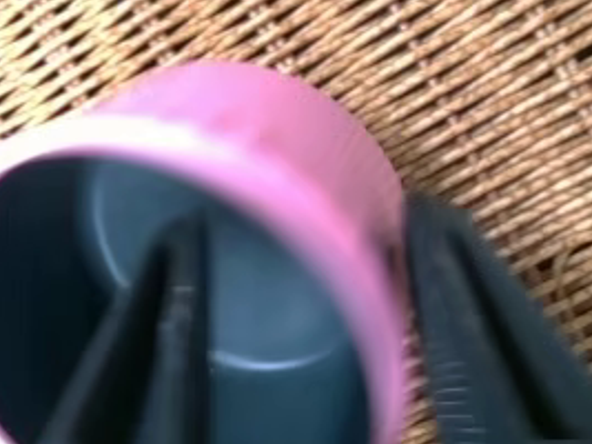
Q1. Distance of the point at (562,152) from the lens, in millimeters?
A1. 174

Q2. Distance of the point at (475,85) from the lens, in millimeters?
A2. 178

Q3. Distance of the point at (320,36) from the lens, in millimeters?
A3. 185

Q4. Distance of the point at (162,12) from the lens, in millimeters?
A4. 193

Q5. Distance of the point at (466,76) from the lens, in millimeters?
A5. 177

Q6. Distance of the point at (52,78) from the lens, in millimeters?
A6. 198

